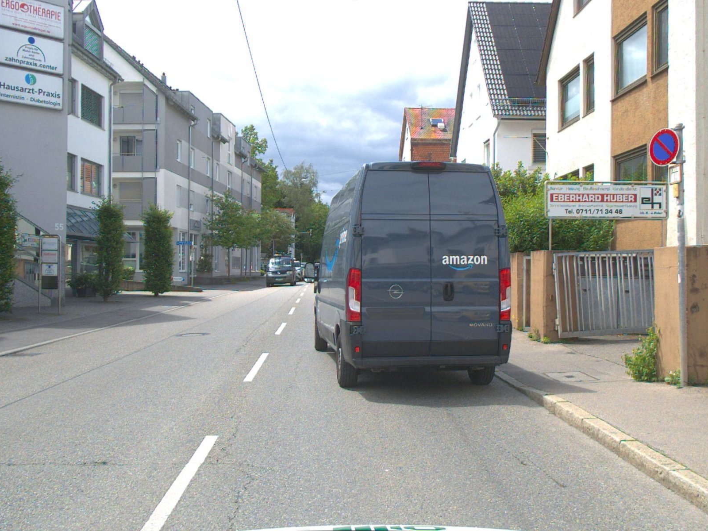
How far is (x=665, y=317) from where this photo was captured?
8.88m

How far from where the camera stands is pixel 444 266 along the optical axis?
8228 mm

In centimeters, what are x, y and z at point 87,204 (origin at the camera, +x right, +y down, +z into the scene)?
(-1230, -268, 3292)

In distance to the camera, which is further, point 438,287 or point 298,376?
point 298,376

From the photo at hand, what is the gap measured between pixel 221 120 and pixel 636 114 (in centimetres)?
4661

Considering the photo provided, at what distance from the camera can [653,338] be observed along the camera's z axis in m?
8.90

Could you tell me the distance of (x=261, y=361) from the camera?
11416 mm

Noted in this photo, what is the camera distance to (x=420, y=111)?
60.8 meters

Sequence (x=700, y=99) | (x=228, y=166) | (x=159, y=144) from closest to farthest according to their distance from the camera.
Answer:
(x=700, y=99) → (x=159, y=144) → (x=228, y=166)

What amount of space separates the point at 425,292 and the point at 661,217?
9242 millimetres

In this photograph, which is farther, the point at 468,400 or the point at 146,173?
the point at 146,173

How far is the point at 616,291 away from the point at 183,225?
3808 centimetres

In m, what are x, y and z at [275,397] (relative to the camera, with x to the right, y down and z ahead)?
(-0.94, 1.49, 8.49)

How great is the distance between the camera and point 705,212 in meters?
13.8

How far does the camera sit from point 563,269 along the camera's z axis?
13.6 meters

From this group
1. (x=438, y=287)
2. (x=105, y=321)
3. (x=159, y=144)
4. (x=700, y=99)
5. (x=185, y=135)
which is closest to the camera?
(x=438, y=287)

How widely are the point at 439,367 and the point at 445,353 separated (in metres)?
0.92

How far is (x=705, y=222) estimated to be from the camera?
13.8 m

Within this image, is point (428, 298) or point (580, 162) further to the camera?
point (580, 162)

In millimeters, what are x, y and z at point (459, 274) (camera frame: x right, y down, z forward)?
(1214, 101, 8259)

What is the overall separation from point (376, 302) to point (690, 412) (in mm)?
3351

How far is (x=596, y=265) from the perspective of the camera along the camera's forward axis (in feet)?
47.4

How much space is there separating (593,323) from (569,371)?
4.81 meters
